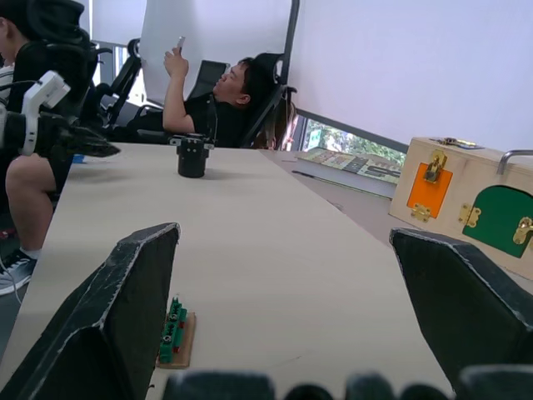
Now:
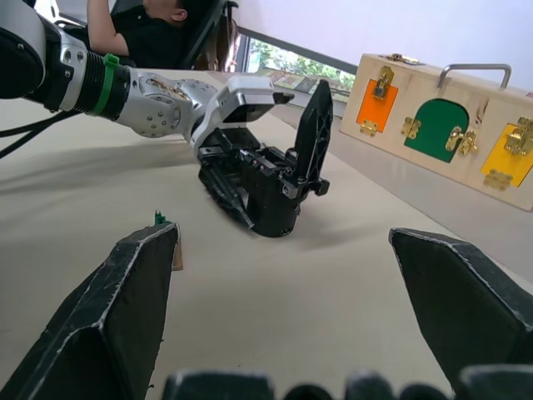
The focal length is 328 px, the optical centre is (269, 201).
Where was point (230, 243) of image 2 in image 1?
[247, 340]
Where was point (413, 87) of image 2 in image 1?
[469, 172]
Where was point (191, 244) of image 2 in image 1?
[204, 336]
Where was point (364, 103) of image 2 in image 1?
[415, 187]
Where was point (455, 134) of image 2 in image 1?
[524, 225]
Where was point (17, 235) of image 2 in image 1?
[37, 309]
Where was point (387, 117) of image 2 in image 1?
[441, 202]
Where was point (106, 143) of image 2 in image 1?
[148, 217]
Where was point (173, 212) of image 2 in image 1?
[195, 296]
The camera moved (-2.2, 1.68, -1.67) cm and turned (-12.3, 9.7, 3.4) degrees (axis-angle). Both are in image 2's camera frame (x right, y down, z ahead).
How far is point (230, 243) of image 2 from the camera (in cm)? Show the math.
Match in image 1: (247, 340)
Lens distortion: small
Without the rotation = (247, 340) rotated by (12.3, -9.7, -3.4) degrees = (199, 267)
Disparity in x = 199 − 230 = -31 px
Pixels from centre = 199 − 269 = -70 px
Depth = (focal length × move right − pixels from centre × move ahead) / disparity = (328 × (-2.2) − (-70) × (-1.67)) / (-31) = (-721.6 − 116.9) / (-31) = -838.5 / (-31) = 27.0 cm
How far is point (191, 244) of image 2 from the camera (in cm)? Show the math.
Match in image 1: (204, 336)
Lens distortion: small
Without the rotation = (204, 336) rotated by (12.3, -9.7, -3.4) degrees = (156, 268)
Disparity in x = 156 − 191 = -35 px
Pixels from centre = 156 − 269 = -113 px
Depth = (focal length × move right − pixels from centre × move ahead) / disparity = (328 × (-2.2) − (-113) × (-1.67)) / (-35) = (-721.6 − 188.71) / (-35) = -910.31 / (-35) = 26.0 cm
